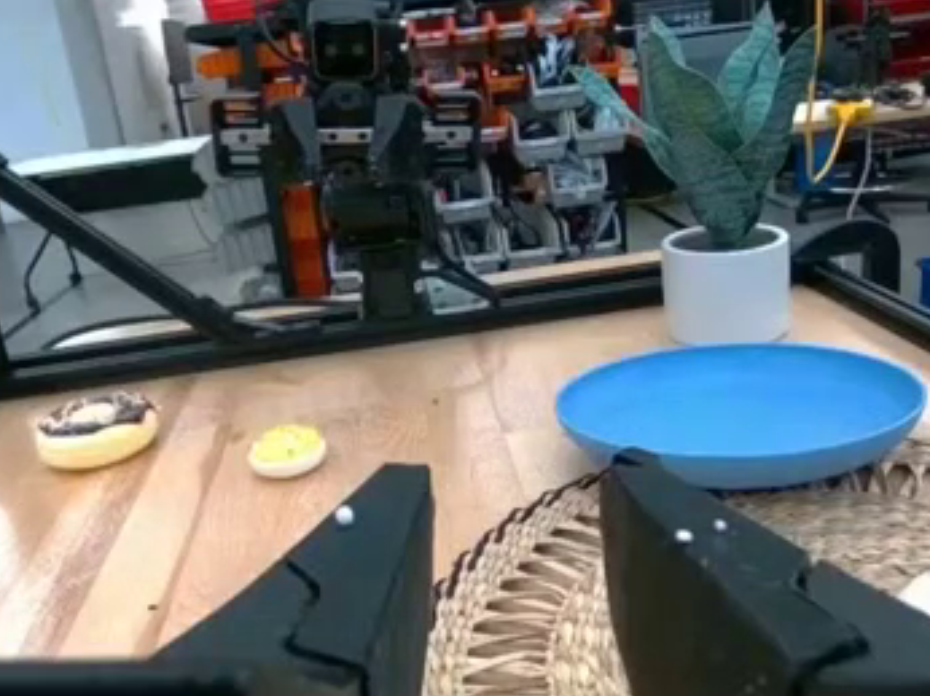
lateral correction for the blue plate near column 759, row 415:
right
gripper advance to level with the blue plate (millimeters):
366
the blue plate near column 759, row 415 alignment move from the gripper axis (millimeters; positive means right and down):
[180, 167]
